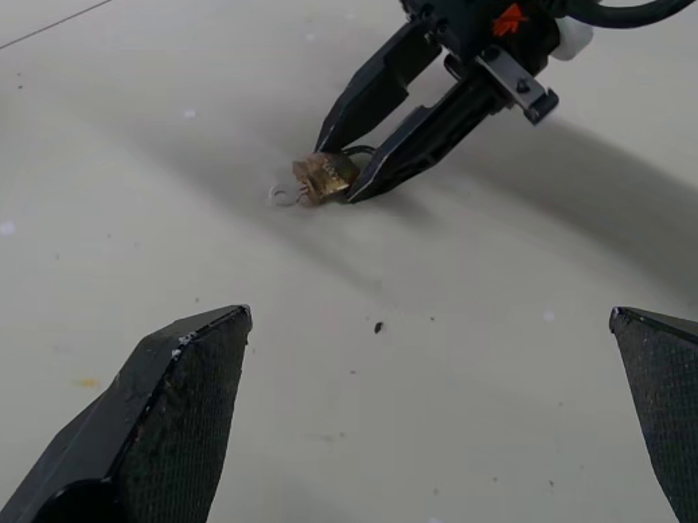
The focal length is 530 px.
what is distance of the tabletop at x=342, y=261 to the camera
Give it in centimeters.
21.2 centimeters
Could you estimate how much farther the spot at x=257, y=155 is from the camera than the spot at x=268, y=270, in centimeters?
3.3 centimeters
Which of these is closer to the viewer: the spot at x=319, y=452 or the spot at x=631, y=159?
the spot at x=319, y=452
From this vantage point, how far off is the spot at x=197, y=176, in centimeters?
23.1 centimeters
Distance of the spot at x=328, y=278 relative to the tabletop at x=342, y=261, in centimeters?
1.0 centimeters
